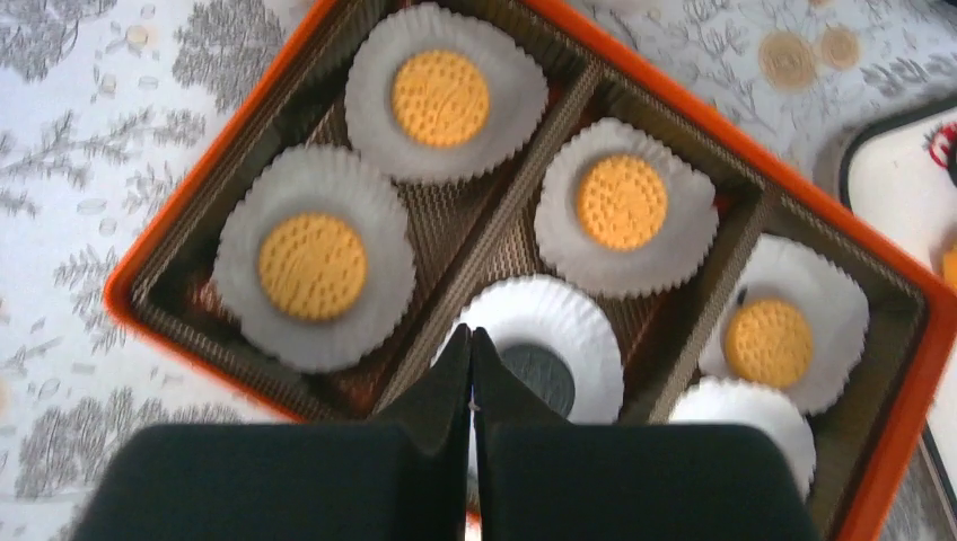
The real-world width of the golden cookie at (314, 265) is close to 4.6 centimeters.
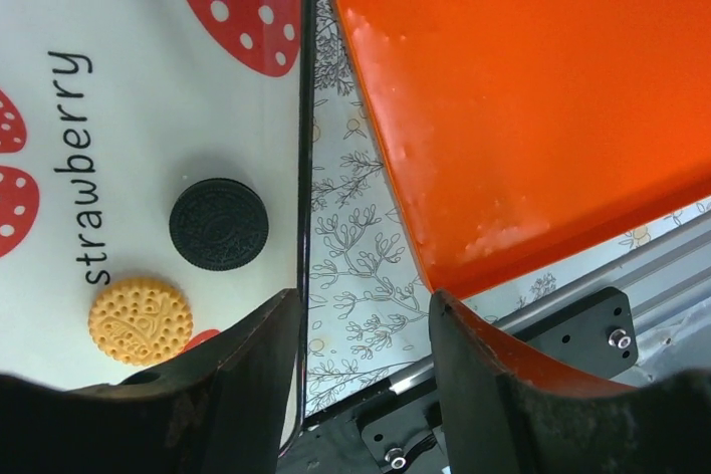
The real-world width of the black cookie at (218, 218) is close to 4.6 centimeters.
